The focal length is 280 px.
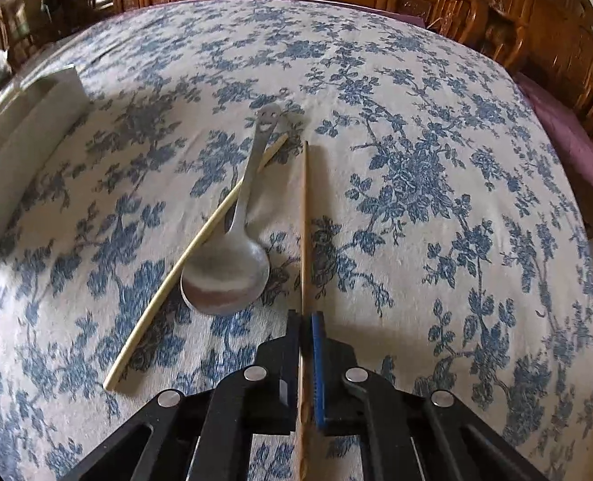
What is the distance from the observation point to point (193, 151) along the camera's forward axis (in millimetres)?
175

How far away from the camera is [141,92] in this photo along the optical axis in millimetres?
216

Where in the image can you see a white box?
[15, 152]

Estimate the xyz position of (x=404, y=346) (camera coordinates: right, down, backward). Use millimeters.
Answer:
(53, 52, -122)

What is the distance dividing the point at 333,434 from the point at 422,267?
0.11 metres

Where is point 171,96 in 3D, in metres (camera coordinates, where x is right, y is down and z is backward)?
(-0.115, -0.134, -0.210)

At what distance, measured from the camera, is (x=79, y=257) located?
13.4cm

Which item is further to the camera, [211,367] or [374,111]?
[374,111]

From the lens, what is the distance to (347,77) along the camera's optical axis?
233mm

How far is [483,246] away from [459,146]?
0.10 m

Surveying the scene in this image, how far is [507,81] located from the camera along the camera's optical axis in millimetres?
318

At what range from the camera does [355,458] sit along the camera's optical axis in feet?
0.31

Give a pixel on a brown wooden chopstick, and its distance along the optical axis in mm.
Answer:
(305,219), 149 mm

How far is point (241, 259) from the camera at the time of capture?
134mm

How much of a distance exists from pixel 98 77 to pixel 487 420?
510 millimetres

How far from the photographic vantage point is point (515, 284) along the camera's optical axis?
0.14m

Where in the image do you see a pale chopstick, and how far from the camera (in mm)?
(147, 321), 119 mm

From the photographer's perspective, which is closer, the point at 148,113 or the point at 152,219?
the point at 152,219

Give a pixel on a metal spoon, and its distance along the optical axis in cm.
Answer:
(228, 273), 12.8 cm

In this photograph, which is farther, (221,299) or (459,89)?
(459,89)

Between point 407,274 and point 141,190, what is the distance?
170 millimetres

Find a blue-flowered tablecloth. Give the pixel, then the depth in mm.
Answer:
[418,165], 180 mm
